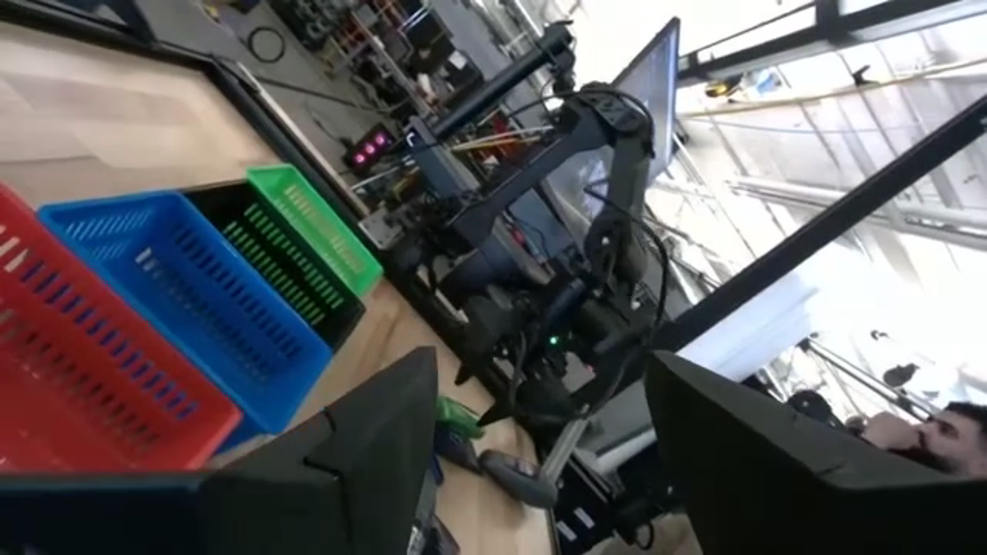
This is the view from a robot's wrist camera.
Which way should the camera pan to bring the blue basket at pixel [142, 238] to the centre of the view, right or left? left
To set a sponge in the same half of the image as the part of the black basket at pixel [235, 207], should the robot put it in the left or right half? left
